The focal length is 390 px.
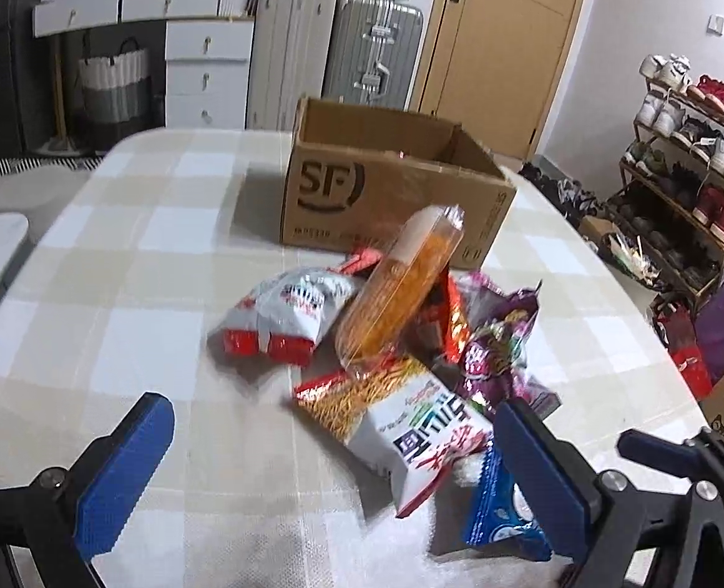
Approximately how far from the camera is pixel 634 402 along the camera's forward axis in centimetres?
29.5

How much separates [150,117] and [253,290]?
1.678m

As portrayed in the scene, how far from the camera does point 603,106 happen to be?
188.9cm

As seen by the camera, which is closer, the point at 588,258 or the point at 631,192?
the point at 588,258

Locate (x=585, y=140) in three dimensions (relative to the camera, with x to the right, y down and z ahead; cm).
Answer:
(149.3, -99.5, 209.4)

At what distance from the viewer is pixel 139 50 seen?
118.9cm

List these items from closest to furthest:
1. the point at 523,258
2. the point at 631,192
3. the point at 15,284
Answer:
the point at 15,284, the point at 523,258, the point at 631,192

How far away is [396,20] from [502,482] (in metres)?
1.646

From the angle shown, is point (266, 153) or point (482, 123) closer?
point (266, 153)

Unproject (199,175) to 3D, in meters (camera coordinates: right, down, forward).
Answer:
(-0.193, -0.143, 0.419)

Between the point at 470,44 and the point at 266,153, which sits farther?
the point at 470,44

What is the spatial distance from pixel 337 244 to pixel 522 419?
0.903 feet

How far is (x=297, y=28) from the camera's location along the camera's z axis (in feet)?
4.136

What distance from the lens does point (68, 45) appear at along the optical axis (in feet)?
3.617

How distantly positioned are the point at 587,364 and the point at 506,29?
2.387m

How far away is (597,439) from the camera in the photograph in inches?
10.10

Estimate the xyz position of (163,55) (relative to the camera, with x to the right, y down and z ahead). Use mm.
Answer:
(-868, -1077, 1314)

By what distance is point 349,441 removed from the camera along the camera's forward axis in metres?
0.214

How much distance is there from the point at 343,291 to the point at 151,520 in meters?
0.187

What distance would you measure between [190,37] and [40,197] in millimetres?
867

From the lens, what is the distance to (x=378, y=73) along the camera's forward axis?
1443 mm

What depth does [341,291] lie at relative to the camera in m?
0.256

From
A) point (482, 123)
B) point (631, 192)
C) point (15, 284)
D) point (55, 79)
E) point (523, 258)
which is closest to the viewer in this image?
point (15, 284)
